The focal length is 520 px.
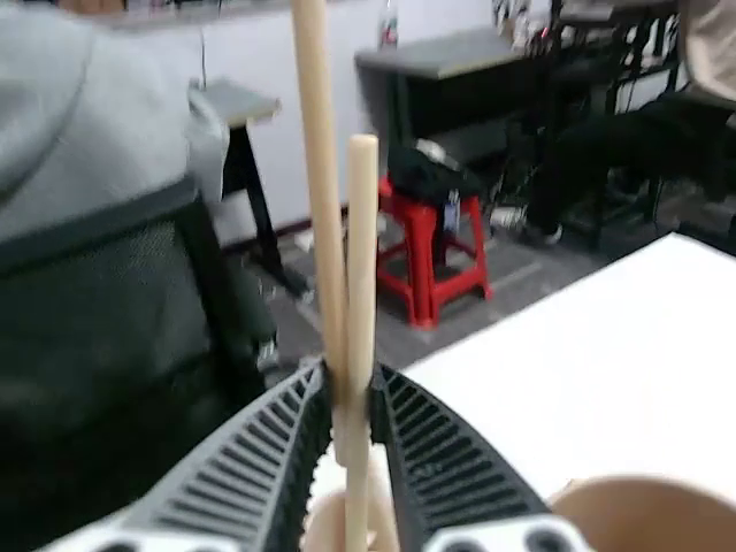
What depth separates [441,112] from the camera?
5.332 ft

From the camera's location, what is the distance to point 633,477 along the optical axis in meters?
0.132

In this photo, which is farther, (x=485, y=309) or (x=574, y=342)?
(x=485, y=309)

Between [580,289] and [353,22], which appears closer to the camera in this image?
[580,289]

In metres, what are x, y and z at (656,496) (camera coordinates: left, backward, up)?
(-0.076, -0.132, -0.057)

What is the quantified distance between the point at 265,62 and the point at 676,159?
1.131 meters

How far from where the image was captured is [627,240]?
1520 mm

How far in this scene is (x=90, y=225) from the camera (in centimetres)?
40.7

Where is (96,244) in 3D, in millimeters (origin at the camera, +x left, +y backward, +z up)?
(204, -411, 20)

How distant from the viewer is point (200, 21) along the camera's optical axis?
4.827ft

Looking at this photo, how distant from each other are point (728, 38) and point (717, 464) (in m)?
1.038

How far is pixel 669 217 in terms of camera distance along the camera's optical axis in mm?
1453

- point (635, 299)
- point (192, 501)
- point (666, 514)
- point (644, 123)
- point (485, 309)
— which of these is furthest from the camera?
point (485, 309)

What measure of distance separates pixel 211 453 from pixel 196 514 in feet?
0.041

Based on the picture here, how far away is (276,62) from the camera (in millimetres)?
1595

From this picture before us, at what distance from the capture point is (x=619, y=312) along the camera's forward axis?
1.404ft

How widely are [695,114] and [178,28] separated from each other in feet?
4.192

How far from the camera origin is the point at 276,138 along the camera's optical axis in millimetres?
1689

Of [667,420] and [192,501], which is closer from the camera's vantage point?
[192,501]

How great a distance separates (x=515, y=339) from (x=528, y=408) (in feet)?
0.216

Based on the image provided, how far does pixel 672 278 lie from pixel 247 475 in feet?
1.537

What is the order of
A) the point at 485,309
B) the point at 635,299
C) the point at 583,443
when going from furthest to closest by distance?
1. the point at 485,309
2. the point at 635,299
3. the point at 583,443

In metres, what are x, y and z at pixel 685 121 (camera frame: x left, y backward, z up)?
(-0.667, -1.063, 0.301)
